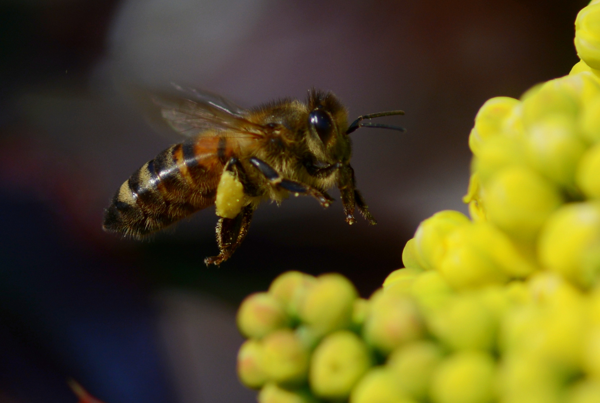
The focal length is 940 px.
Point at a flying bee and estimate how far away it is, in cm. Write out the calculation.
Location: (240, 164)
Endpoints: (112, 198), (403, 128)
Size in the image = sqrt((403 - 112)^2 + (198 - 128)^2) = 299 px
Real size: about 1.5 cm
Distance from the camera = focal length * real size / size in the image = 940 * 1.5 / 299 = 4.7 cm
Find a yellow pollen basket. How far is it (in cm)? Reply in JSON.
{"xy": [230, 196], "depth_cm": 4.4}
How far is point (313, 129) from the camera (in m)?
0.046
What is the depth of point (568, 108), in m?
0.027
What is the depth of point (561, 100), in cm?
2.7
